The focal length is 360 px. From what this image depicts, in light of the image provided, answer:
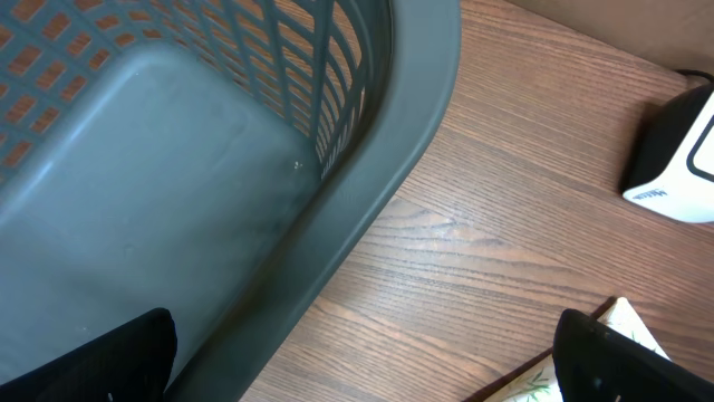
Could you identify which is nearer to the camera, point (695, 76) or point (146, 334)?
point (146, 334)

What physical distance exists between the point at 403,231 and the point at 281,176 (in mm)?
135

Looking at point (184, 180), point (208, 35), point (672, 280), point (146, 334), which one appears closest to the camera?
point (146, 334)

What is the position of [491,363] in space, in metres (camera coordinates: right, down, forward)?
(0.134, 0.166, 0.370)

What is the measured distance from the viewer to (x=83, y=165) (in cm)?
34.3

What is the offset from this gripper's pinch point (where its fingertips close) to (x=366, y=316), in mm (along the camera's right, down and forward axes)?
(7, 82, 271)

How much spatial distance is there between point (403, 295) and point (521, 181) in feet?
0.578

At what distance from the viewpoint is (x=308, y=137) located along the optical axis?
0.358 metres

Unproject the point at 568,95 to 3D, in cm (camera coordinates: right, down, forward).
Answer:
(23.2, -11.9, 40.3)

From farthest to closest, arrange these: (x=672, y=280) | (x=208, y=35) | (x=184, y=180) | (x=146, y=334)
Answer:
(x=672, y=280), (x=184, y=180), (x=208, y=35), (x=146, y=334)

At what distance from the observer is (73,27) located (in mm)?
294

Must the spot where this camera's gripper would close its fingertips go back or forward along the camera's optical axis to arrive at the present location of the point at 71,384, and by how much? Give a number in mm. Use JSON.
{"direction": "back", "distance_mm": 30}

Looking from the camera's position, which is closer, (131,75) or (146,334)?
(146,334)

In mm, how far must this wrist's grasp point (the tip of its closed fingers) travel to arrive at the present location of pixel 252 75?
271

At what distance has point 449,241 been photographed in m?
0.379

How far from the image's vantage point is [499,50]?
40.3cm

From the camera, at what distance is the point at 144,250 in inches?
13.38

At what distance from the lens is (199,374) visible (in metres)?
0.081

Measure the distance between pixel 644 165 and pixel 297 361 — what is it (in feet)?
1.347

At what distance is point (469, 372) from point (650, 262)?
9.18 inches

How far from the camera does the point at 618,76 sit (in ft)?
1.342

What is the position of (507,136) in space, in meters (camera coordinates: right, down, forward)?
(0.159, -0.071, 0.394)

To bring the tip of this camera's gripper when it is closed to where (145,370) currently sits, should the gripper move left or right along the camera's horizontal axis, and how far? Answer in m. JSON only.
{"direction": "left", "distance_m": 0.049}

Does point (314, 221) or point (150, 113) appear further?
point (150, 113)

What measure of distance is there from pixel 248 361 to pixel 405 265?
0.301m

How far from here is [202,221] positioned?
0.347 meters

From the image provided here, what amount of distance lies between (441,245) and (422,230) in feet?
0.082
